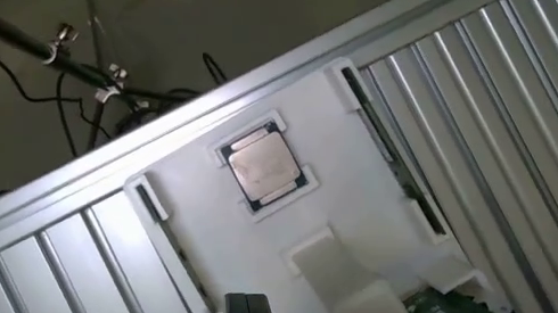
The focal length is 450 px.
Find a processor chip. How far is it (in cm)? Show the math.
Location: (268, 173)
Edge pixels: (247, 134), (280, 197)
Apparent size = √((280 − 247)² + (197 − 134)²) = 71 px
Actual size ≈ 5.1 cm
Distance = focal length × actual size ÷ apparent size = 450 × 5.1 ÷ 71 = 32.3 cm
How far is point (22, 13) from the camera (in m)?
1.253
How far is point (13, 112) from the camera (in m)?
1.233
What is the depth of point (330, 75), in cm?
32.5
